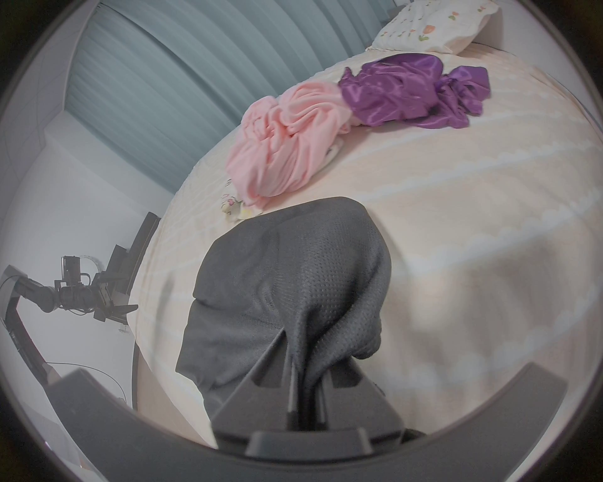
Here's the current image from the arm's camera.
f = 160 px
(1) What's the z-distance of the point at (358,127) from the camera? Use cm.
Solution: 21.5 cm
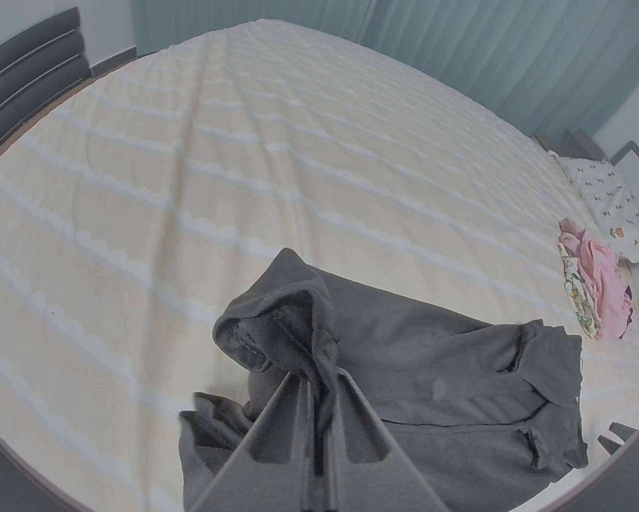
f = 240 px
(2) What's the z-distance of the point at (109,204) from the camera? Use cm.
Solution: 19.2 cm
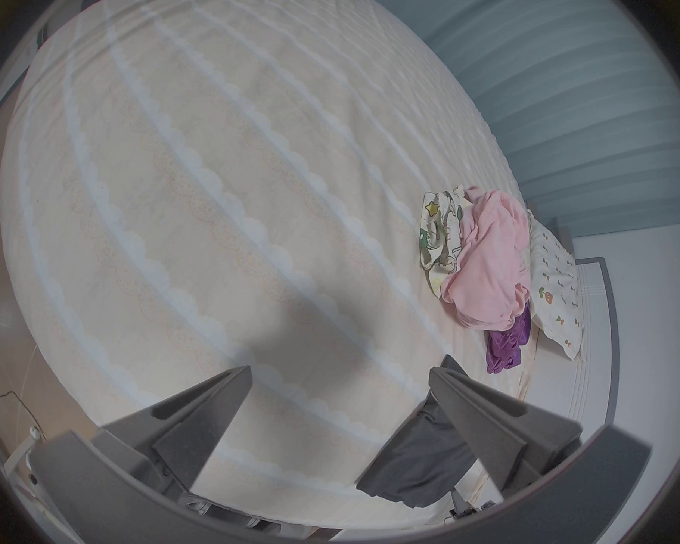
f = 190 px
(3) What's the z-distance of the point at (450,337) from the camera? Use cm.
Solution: 26.5 cm
